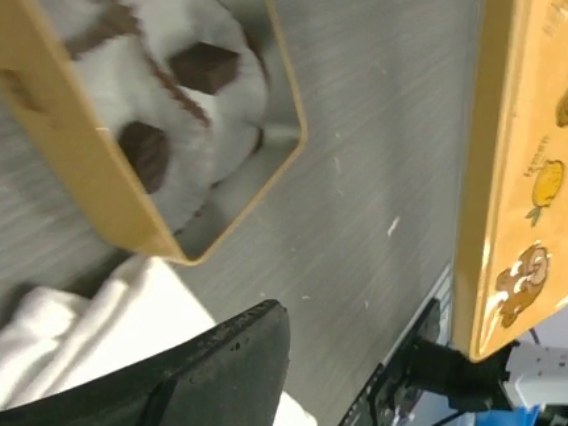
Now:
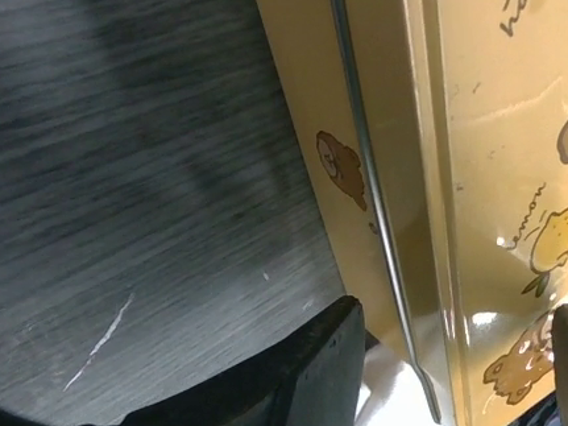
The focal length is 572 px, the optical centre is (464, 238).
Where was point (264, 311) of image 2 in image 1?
[9, 218]
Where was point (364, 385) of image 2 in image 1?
[119, 281]
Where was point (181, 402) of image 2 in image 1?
on the gripper
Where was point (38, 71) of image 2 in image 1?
out of view
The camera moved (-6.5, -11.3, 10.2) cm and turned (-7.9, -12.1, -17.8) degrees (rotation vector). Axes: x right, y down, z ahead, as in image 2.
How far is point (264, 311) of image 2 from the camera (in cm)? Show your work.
Same point in image 1: (9, 218)
Lens distortion: too large to triangulate
Depth by eye: about 16.0 cm
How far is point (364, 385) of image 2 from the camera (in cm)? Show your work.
Same point in image 1: (119, 281)
Lens distortion: small
Without the rotation = (119, 281) rotated by (7.9, 12.1, 17.8) degrees = (278, 122)
Parallax in y = 122 - 385 = -263 px
Pixels from centre = 122 - 238 = -116 px
Depth = (focal length * move down - pixels from centre * move ahead) / parallax = (572 * (-11.3) - (-116) * 10.2) / (-263) = (-6463.6 - (-1183.2)) / (-263) = -5280.4 / (-263) = 20.1 cm
